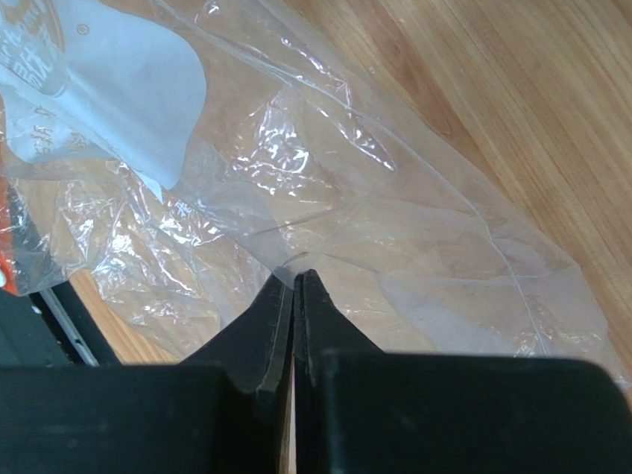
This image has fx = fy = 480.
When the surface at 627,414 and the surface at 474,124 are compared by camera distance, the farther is the surface at 474,124.
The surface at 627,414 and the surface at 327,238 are 21.3 cm apart.
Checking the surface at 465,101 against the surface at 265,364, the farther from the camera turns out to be the surface at 465,101.
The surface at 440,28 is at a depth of 23.5 cm.
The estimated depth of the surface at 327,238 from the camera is 24.6 cm.
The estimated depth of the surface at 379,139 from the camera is 24.7 cm.
